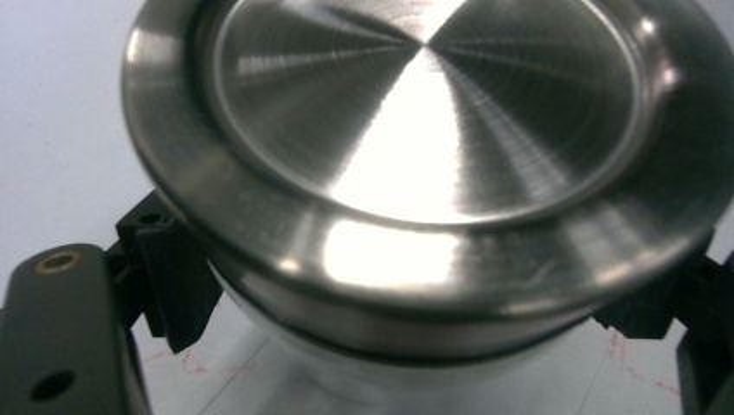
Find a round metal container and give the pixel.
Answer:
(424, 163)

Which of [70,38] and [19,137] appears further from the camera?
[70,38]

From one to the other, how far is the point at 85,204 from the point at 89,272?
108mm

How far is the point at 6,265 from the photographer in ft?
0.45

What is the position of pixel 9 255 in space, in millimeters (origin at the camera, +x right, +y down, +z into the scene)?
(-133, 18, 139)

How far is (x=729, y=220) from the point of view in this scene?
0.16m

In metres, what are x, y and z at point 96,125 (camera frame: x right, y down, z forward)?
(-0.125, -0.038, 0.172)

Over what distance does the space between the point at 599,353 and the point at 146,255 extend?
0.14m

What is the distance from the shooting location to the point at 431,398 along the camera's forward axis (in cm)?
11.2

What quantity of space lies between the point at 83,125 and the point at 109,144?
1.9cm

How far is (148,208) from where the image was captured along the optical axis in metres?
0.08

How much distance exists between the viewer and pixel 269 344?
0.416 ft

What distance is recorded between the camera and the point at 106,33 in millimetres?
203

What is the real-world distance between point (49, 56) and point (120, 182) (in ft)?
0.32

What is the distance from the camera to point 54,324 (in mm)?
55

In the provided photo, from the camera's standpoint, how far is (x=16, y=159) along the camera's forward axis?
0.526ft

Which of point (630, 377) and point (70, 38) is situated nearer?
point (630, 377)

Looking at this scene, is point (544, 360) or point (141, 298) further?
point (544, 360)
